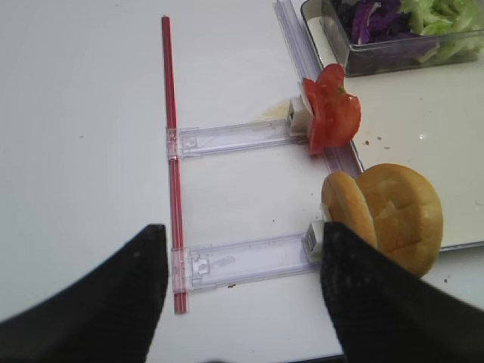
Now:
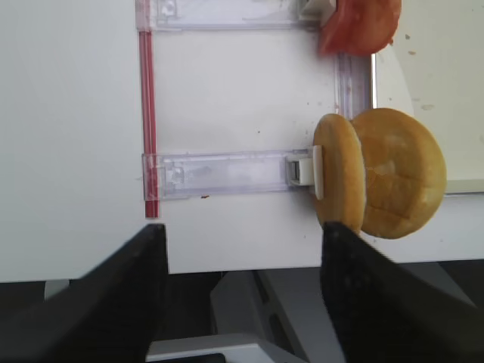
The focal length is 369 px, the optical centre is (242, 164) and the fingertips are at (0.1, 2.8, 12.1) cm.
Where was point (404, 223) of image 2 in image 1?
[419, 248]
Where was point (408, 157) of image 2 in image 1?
[400, 188]
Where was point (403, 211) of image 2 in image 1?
[414, 236]
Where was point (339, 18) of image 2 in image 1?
[316, 119]
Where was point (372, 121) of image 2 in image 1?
[365, 180]
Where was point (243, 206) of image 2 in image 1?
[270, 290]
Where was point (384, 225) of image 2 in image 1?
[405, 262]
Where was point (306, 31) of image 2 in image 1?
[298, 144]
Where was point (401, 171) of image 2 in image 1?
[400, 203]
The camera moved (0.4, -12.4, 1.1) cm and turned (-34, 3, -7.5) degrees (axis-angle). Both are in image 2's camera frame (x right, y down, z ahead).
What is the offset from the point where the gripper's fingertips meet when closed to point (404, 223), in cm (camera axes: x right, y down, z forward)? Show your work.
Same point in image 1: (419, 248)
Lens distortion: small
Without the rotation = (419, 248) rotated by (34, -3, 7.5) degrees = (402, 45)
Disparity in y = 45 - 223 = -178 px
Pixels from centre = 45 - 164 = -119 px
Depth = (focal length · move down - pixels from centre · move ahead) / disparity = (369 · (-12.4) - (-119) · 1.1) / (-178) = (-4575.6 - (-130.9)) / (-178) = -4444.7 / (-178) = 25.0 cm
Right of the camera ≈ 10.8 cm
Down from the camera ≈ 4.0 cm
Offset = (right, down, depth) - fingertips = (10.8, 4.0, 25.0) - (0.1, 2.8, 12.1) = (10.7, 1.2, 12.9) cm
Between the fingers? no
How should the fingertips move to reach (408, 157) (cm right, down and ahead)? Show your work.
Same point in image 1: (400, 188)
Lens distortion: small
Without the rotation = (400, 188) rotated by (34, -3, 7.5) degrees = (407, -25)
Disparity in y = -25 - 157 = -182 px
Pixels from centre = -25 - 164 = -189 px
Depth = (focal length · move down - pixels from centre · move ahead) / disparity = (369 · (-12.4) - (-189) · 1.1) / (-182) = (-4575.6 - (-207.9)) / (-182) = -4367.7 / (-182) = 24.0 cm
Right of the camera = (x - centre x) · depth / focal length = (408 - 242) · 24.0 / 369 = 10.8 cm
Down from the camera = (y - centre y) · depth / focal length = (157 - 164) · 24.0 / 369 = -0.5 cm
Offset = (right, down, depth) - fingertips = (10.8, -0.5, 24.0) - (0.1, 2.8, 12.1) = (10.7, -3.3, 11.9) cm
Between the fingers? no
